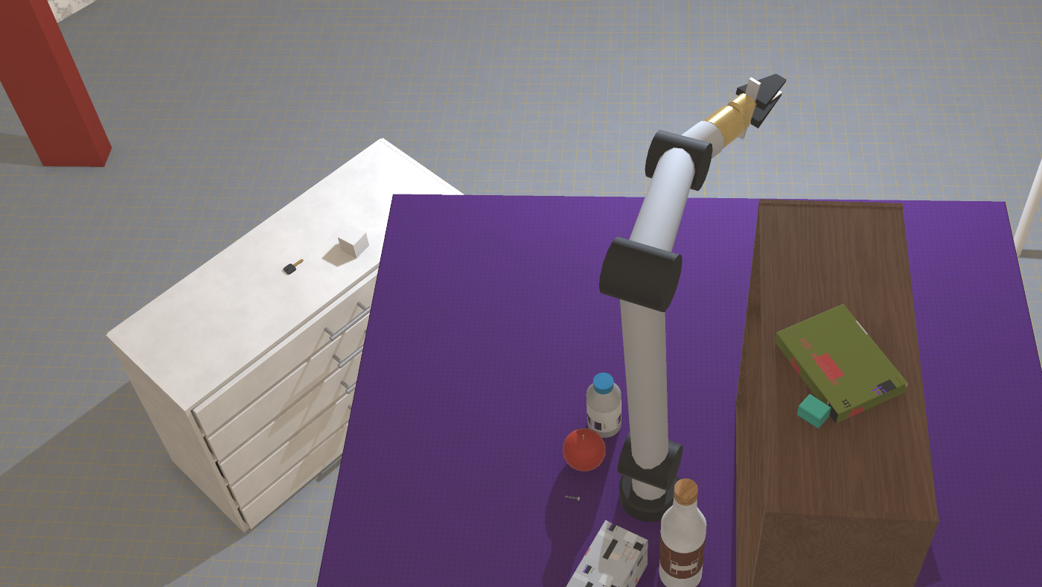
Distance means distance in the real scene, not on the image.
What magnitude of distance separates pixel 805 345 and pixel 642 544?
0.44 metres

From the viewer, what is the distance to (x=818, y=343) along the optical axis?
144.0cm

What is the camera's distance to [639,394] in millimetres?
1590

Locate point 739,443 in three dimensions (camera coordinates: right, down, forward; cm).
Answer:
(32.8, 22.5, 191.2)

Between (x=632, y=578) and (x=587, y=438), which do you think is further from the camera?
(x=587, y=438)

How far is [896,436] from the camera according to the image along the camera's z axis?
54.32 inches

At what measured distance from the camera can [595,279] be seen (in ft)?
7.02

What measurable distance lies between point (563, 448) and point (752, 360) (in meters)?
0.33

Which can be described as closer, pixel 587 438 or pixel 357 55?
pixel 587 438

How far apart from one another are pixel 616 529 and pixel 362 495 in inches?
15.67

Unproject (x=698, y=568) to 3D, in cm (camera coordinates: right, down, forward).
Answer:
(24.2, 37.4, 173.8)

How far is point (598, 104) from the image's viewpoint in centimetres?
362.6

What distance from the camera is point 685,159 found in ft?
5.51

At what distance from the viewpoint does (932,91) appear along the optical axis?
11.715 feet

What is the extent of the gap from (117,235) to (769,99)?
2.17 m

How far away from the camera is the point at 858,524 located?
133.3 centimetres

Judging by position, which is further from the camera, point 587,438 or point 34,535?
point 34,535

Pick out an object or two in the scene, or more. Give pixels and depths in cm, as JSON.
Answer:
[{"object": "bottle", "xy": [603, 406], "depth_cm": 188.0}]
